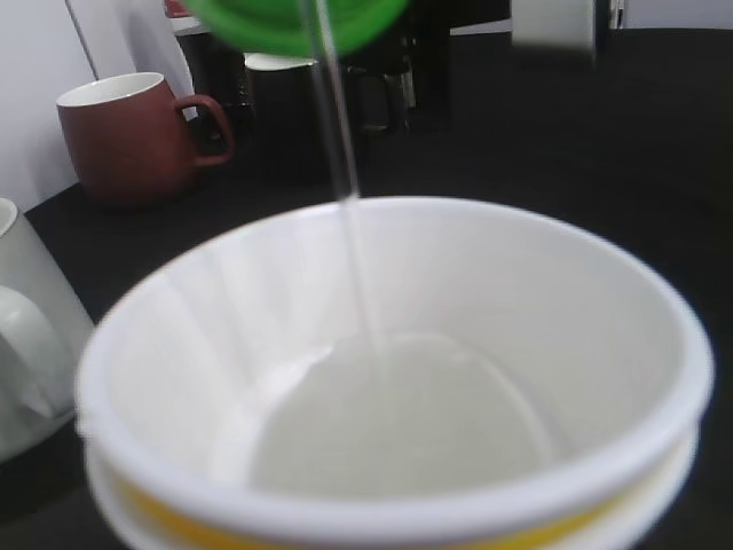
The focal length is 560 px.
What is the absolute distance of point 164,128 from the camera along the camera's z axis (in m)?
0.43

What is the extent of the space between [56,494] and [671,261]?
0.30 m

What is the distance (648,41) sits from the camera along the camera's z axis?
2.120 ft

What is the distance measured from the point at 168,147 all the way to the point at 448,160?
8.44 inches

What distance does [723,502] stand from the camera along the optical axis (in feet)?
0.58

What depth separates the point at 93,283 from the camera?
1.159 feet

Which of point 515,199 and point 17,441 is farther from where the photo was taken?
point 515,199

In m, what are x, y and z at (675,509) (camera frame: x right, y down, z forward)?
(0.098, 0.080, 0.180)

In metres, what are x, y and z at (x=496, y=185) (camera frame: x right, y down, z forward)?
(0.091, -0.049, 0.393)

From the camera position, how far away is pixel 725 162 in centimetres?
37.6

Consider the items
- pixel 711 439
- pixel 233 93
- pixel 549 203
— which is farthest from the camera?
pixel 233 93

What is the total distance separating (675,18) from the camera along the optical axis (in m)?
0.71

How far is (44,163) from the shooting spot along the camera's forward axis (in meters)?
0.47

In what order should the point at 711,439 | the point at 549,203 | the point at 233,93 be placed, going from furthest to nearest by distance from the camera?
1. the point at 233,93
2. the point at 549,203
3. the point at 711,439

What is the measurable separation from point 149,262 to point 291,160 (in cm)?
13.0

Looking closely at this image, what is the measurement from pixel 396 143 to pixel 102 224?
244 mm

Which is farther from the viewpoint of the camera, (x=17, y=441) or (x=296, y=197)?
(x=296, y=197)

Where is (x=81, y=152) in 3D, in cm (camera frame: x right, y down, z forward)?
(-20.9, -7.6, 41.8)

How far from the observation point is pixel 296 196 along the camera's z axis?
42.0 centimetres

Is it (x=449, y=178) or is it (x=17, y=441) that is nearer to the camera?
(x=17, y=441)

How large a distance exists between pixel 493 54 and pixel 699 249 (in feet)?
1.53

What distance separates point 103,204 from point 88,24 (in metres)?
0.17

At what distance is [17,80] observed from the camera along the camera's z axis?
43.8cm
